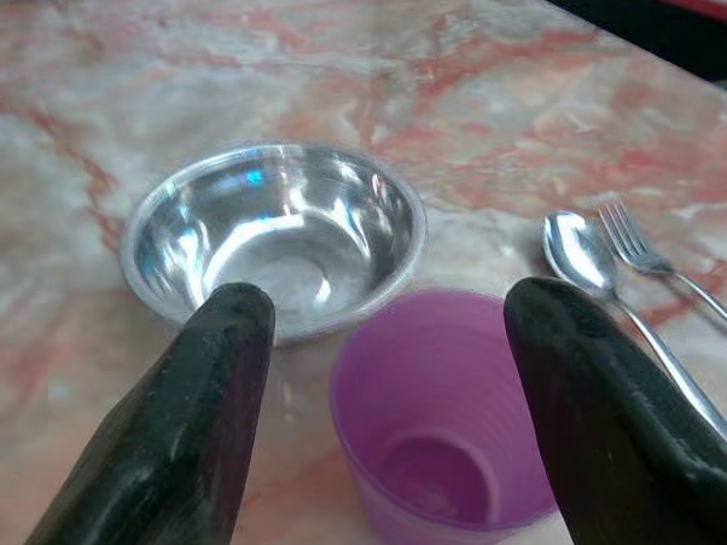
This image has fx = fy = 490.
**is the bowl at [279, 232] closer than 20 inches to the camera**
Yes

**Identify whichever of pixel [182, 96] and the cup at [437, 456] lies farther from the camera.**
Pixel [182, 96]

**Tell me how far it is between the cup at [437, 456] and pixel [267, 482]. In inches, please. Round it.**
Roughly 3 inches

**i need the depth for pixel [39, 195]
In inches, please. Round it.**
Roughly 13 inches

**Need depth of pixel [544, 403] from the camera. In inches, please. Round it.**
Roughly 3 inches

